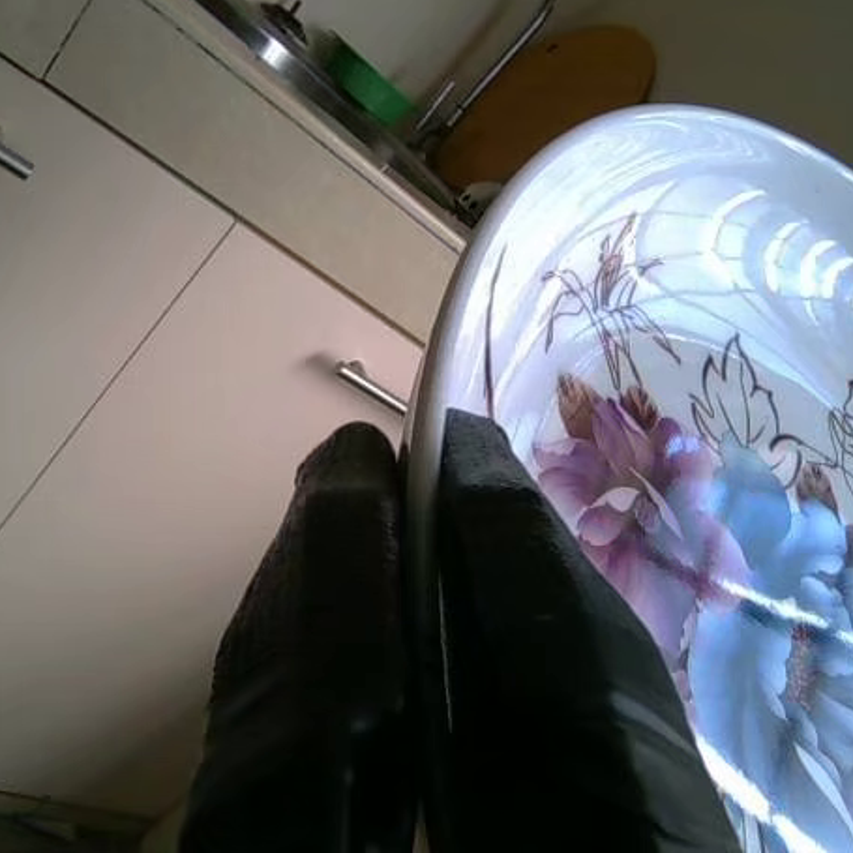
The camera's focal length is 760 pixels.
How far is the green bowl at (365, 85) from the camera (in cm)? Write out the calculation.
Real size ≈ 11.4 cm
Opposite edges: (331, 55), (401, 117)
Size in pixels = √((401 − 331)² + (117 − 55)²) = 94 px
Depth = focal length × real size / size in pixels = 760 × 11.4 / 94 = 92.2 cm
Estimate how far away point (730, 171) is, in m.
0.150
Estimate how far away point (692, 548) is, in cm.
13.7
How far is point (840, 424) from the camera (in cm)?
17.1
